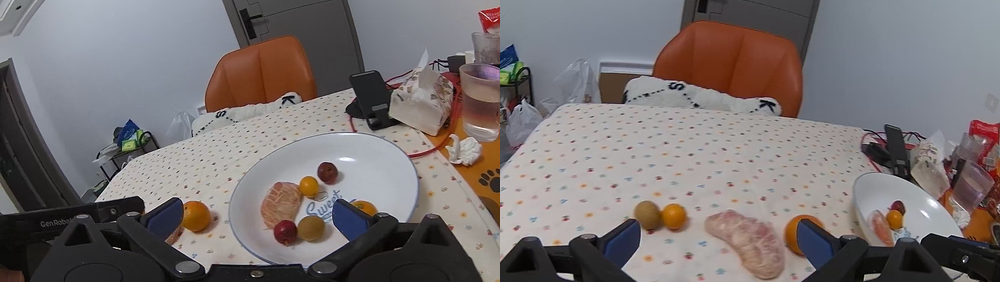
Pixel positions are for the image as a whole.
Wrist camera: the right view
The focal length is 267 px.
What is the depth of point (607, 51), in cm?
146.7
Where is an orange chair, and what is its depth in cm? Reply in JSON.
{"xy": [733, 70], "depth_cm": 83.7}
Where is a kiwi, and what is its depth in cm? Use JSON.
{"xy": [647, 213], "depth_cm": 24.0}
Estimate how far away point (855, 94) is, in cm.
125.5
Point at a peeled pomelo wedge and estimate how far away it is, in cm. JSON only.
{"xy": [748, 243], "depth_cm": 23.5}
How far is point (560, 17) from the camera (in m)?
1.257
